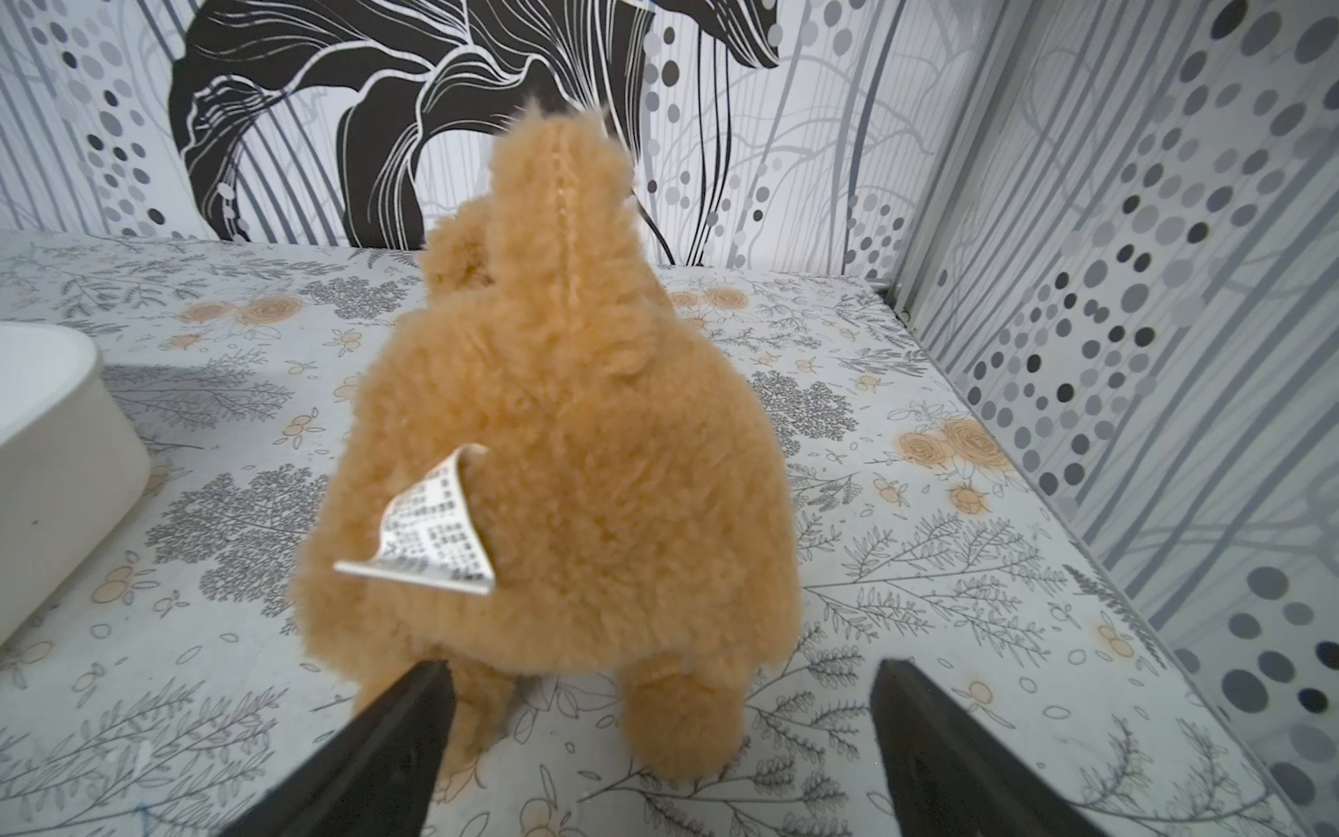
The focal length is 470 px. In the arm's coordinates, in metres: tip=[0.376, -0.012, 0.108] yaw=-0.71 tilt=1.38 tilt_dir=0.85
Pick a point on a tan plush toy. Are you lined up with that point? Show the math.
Tan plush toy: pixel (579, 471)
Where the gripper would land if it went straight down: (642, 831)
Error right in the picture ~ -0.020 m
Error up in the picture ~ 0.023 m
Picture right, in the arm's axes = (cos(yaw), sin(yaw)) = (cos(-0.71), sin(-0.71)) = (0.758, -0.652)
Picture up, in the arm's axes = (-sin(yaw), cos(yaw)) = (0.652, 0.758)
Move = error right * picture right + error up * picture up = -0.020 * (0.758, -0.652) + 0.023 * (0.652, 0.758) = (0.000, 0.030) m
New position = tip + move = (0.376, -0.012) + (0.000, 0.030) = (0.376, 0.018) m
Distance to move = sqrt(0.000**2 + 0.030**2) = 0.030 m
Lined up (within 0.02 m)? 0.030 >= 0.02, so no
